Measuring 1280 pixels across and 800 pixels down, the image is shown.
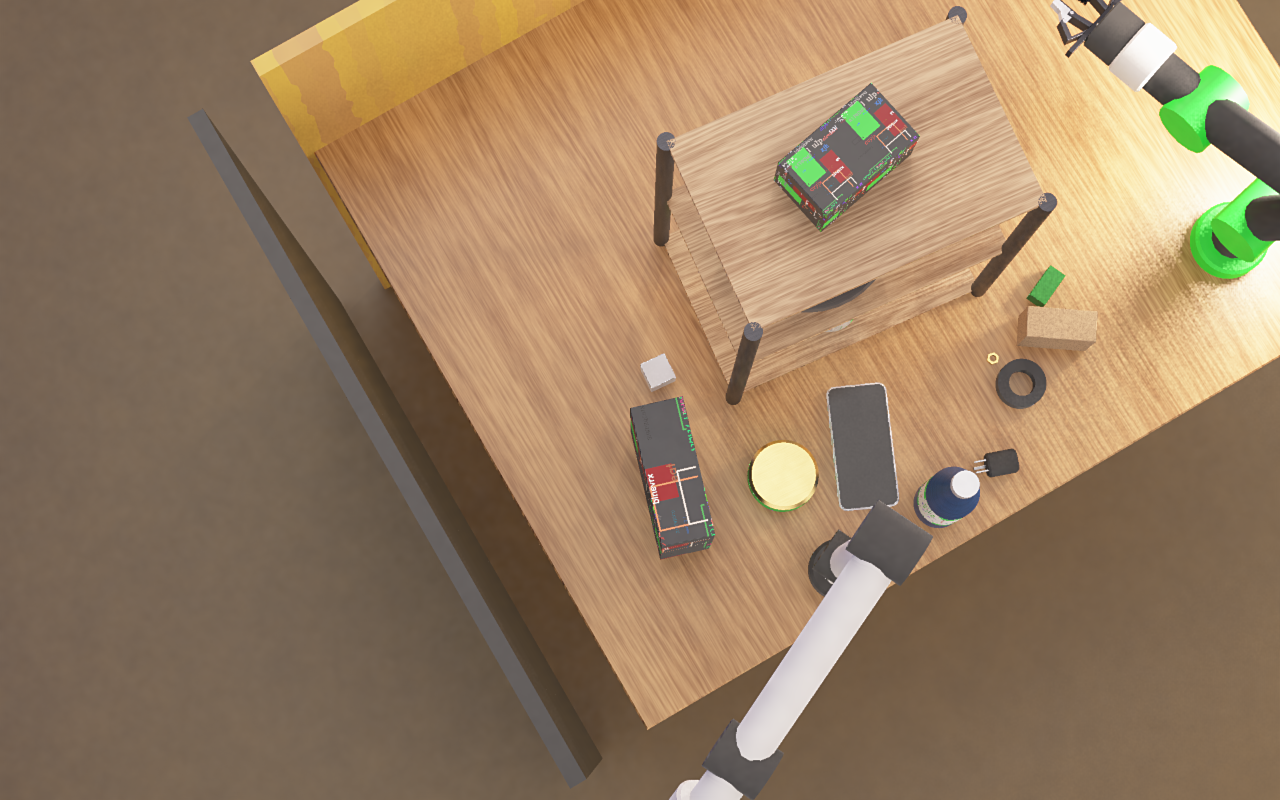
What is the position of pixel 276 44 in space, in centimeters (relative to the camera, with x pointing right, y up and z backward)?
(-60.3, 58.9, -367.7)

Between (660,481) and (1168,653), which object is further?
(1168,653)

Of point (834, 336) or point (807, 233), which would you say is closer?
point (807, 233)

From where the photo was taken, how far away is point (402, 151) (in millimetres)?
2758

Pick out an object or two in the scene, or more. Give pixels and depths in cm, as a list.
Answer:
- can (783, 475): 266.7 cm
- block (657, 372): 268.7 cm

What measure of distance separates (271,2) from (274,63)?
1323 mm

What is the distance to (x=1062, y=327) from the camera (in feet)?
8.718

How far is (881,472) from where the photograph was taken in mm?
2694

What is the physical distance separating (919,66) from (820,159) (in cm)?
17.8

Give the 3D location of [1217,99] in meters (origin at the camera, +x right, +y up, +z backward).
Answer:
(0.657, 0.342, -2.524)

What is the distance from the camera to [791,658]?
6.876 ft

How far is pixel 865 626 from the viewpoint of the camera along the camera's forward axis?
3543mm

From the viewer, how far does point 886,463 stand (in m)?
2.696

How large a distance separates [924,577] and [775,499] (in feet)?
3.126

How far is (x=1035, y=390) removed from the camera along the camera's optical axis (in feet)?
8.851

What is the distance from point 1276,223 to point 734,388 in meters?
0.641

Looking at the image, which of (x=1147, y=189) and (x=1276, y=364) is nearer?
(x=1147, y=189)

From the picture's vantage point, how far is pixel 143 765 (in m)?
3.510
